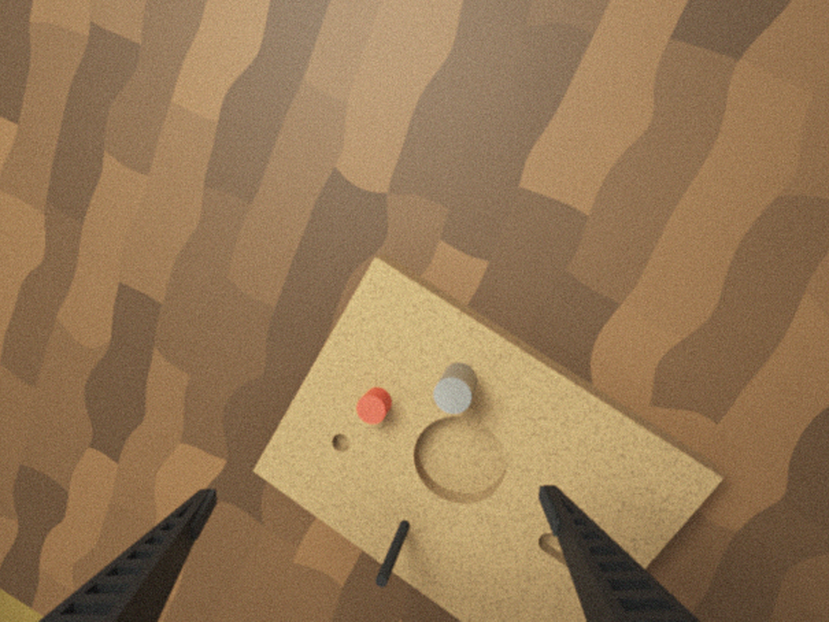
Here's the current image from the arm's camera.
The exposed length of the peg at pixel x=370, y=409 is 1.1 cm.
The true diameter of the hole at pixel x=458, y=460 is 4.0 cm.
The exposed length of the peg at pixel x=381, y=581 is 4.0 cm.
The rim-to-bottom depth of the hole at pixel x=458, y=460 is 0.9 cm.
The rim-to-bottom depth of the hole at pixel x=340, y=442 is 0.6 cm.
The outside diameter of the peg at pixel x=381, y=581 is 0.5 cm.
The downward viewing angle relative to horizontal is 73 deg.
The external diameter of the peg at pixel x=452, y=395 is 1.5 cm.
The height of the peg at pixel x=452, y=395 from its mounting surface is 2.1 cm.
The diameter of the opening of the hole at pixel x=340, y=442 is 0.9 cm.
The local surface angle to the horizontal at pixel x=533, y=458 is 0 deg.
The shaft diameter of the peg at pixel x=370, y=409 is 1.3 cm.
